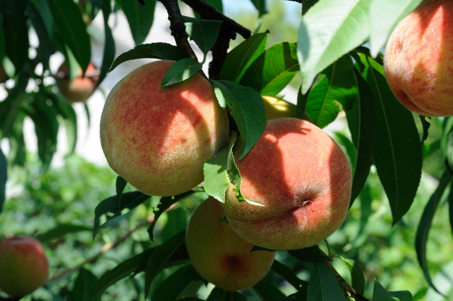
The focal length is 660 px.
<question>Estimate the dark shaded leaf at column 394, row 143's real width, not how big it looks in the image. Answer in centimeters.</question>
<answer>2.8cm.</answer>
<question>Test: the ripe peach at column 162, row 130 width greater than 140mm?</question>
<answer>No.</answer>
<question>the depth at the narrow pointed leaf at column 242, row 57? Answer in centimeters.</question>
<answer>39.9cm.</answer>
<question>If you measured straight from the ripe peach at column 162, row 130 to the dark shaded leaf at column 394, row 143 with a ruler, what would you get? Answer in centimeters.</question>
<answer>16.7cm.</answer>
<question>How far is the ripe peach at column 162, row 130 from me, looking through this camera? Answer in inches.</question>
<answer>13.0in.</answer>
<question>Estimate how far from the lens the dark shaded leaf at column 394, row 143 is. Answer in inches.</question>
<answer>16.5in.</answer>
